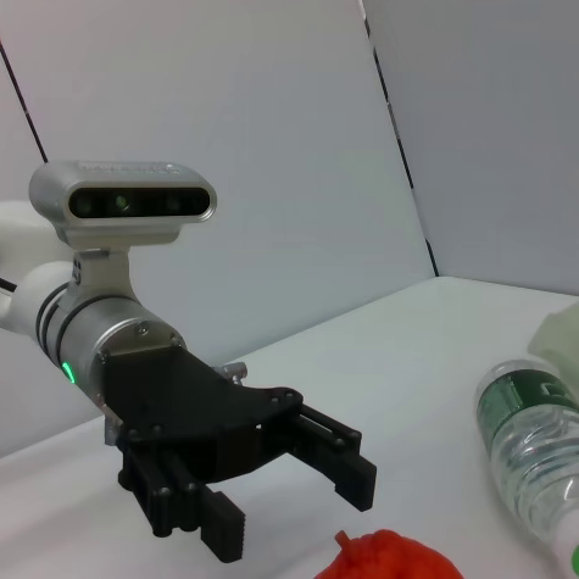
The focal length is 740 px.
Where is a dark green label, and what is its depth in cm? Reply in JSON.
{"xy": [525, 394], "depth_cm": 41.0}
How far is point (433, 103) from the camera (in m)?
0.817
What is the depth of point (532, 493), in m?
0.357
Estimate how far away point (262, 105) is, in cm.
83.6
